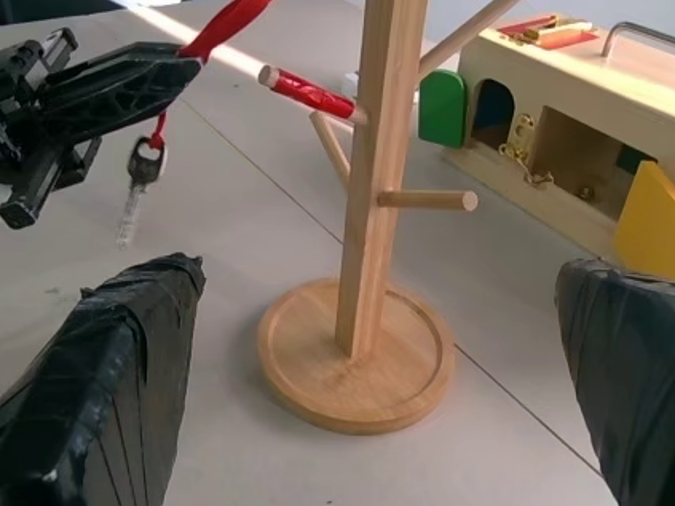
Q: Does this frame include the red keychain?
A: yes
Q: Pick the farther one: the surface at [645, 494] or the surface at [532, 452].
A: the surface at [532, 452]
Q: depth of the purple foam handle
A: not visible
Q: How much distance separates the camera from the surface at [651, 326]?
A: ~78 mm
